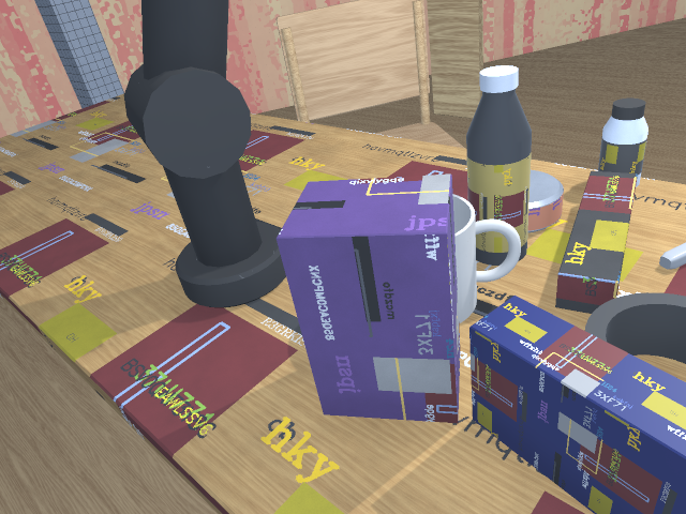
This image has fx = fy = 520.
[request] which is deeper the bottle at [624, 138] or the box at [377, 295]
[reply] The bottle
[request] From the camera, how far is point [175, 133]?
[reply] Approx. 16.3 in
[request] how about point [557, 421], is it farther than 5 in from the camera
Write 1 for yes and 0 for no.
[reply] 1
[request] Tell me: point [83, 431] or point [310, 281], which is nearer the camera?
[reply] Point [310, 281]
